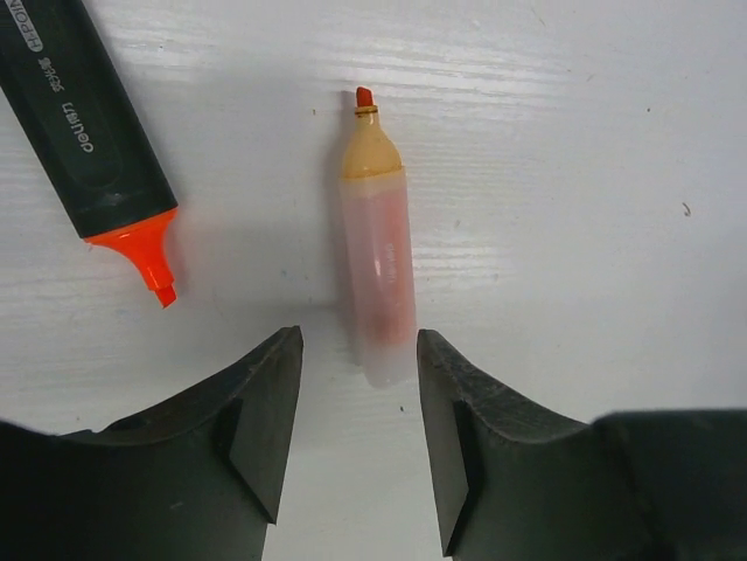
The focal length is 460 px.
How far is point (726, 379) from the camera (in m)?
0.26
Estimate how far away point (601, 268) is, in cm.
20.1
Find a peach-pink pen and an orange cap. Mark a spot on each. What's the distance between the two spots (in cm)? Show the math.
Peach-pink pen: at (375, 181), depth ~ 14.4 cm
Orange cap: at (138, 240), depth ~ 12.8 cm
Offset in the image plane ~ 7.0 cm
Depth offset = 14.4 - 12.8 = 1.6 cm
Straight-line distance = sqrt(offset in the image plane**2 + depth offset**2) = sqrt(7.0**2 + 1.6**2) = 7.2 cm
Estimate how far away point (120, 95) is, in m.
0.12
